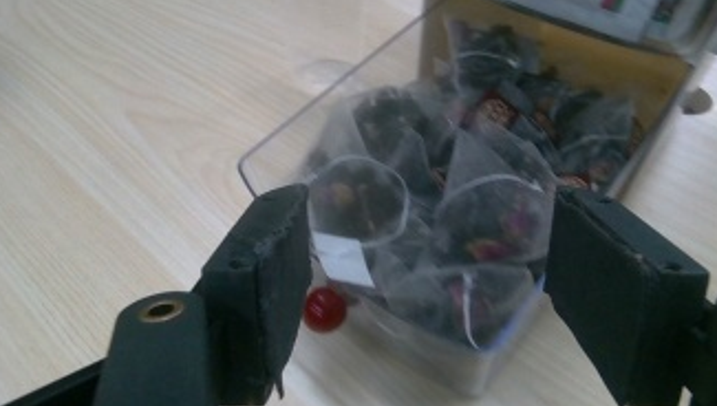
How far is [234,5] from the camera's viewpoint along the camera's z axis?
1.394 feet

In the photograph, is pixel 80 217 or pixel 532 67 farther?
pixel 80 217

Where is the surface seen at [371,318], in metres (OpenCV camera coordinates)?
(0.005, 0.043, 0.180)

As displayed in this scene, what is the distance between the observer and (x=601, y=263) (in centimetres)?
7.9

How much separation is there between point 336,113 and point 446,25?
7.7 centimetres

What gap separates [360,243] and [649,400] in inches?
4.46

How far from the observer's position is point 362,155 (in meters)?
0.226

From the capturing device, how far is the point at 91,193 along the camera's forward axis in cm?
27.2

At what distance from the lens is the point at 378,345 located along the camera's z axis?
20.6cm

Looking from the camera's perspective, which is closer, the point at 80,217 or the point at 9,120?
the point at 80,217

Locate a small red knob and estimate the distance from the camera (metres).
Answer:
[325,310], 0.180 metres

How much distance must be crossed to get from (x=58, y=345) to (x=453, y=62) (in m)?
0.217

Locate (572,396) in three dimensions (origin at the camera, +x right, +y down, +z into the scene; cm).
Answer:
(8.6, 7.8, 19.1)

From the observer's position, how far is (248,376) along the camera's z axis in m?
0.075

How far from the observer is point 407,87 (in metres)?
0.233

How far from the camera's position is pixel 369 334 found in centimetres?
20.0

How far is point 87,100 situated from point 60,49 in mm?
81

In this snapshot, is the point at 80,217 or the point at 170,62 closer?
the point at 80,217
